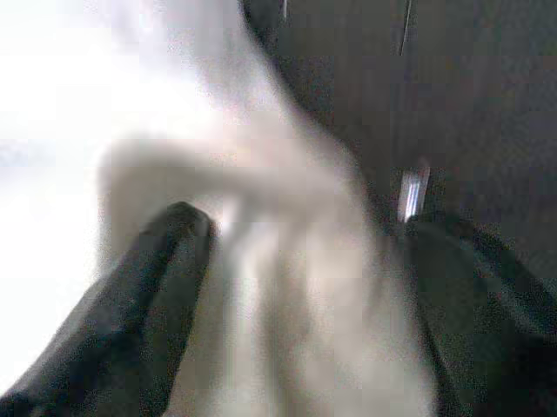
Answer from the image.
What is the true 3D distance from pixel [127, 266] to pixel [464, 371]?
2.8 in
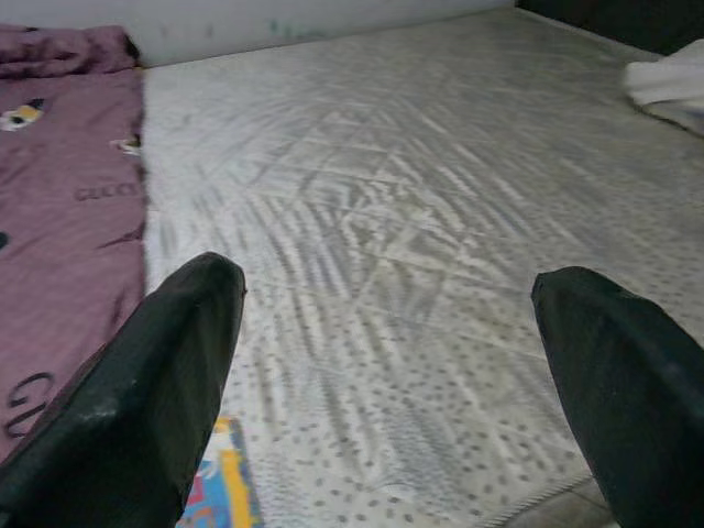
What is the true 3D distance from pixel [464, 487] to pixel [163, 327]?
16.2 in
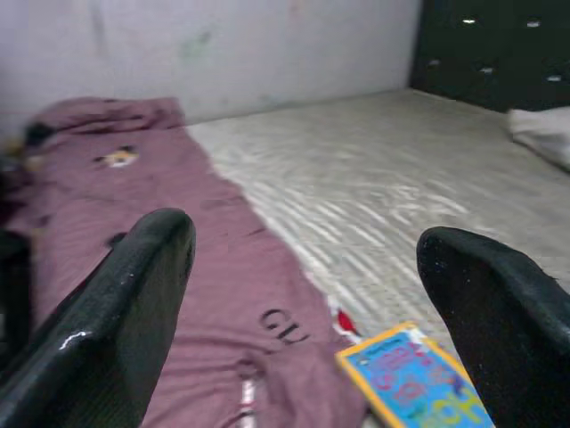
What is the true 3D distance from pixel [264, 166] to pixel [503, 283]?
40.6 in
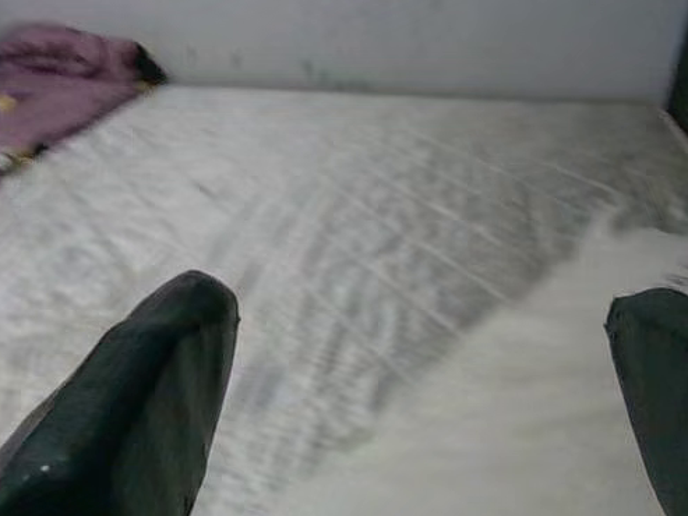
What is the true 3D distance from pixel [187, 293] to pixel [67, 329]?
28.1 in
